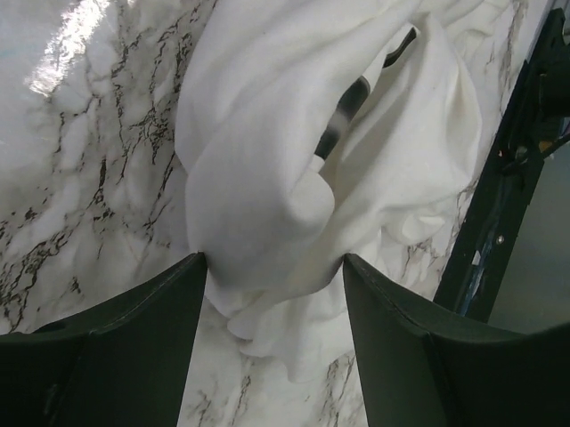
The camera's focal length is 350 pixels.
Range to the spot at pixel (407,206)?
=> 5.7 inches
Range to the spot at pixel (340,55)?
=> 4.5 inches
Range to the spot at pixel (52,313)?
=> 6.0 inches
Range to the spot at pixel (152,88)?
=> 6.5 inches
